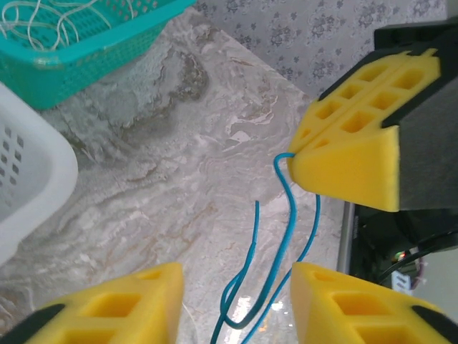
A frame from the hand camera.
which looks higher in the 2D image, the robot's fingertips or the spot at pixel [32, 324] The robot's fingertips are higher in the 2D image.
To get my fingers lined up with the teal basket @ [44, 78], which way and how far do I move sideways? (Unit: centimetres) About 16.3 cm to the left.
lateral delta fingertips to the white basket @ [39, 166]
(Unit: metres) Roughly 0.126 m to the left for the white basket @ [39, 166].
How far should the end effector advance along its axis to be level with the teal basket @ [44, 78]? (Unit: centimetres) Roughly 17.6 cm.
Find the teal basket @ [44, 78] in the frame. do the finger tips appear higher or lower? The finger tips are lower in the frame.
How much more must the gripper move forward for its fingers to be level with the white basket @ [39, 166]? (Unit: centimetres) 9.2 cm or so.
